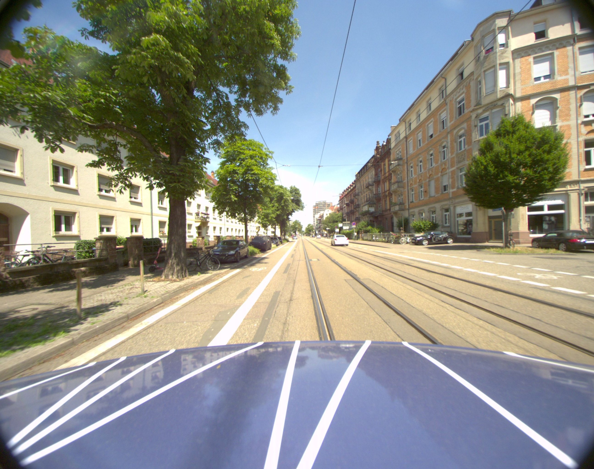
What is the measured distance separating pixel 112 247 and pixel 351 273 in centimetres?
1076

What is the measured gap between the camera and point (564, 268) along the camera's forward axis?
27.0 ft

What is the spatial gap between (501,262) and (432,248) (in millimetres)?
8570

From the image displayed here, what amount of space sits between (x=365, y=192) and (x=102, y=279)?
55494mm

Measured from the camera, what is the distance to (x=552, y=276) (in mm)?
6950

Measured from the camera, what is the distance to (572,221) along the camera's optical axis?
16830 millimetres

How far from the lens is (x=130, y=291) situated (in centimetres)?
641

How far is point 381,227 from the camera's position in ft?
123

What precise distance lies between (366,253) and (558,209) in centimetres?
1860

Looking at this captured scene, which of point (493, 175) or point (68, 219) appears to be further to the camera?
point (68, 219)

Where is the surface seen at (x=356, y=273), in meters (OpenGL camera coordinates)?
(2.34, -1.48, -8.46)

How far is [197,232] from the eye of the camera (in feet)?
96.1

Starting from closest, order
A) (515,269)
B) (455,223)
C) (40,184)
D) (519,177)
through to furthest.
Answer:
(515,269)
(40,184)
(519,177)
(455,223)

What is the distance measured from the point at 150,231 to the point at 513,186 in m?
29.1

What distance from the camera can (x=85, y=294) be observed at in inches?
250

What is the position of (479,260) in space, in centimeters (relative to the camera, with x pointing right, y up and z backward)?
(945, -122, -1085)

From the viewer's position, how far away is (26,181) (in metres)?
11.2

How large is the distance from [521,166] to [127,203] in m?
29.0

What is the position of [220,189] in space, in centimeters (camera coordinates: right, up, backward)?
(-638, 390, -1708)

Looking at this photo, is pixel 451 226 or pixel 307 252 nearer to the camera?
pixel 307 252

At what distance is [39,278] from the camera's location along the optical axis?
686 centimetres

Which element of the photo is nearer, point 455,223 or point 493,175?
point 493,175

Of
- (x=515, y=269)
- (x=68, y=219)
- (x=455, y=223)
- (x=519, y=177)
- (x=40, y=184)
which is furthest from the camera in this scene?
(x=455, y=223)
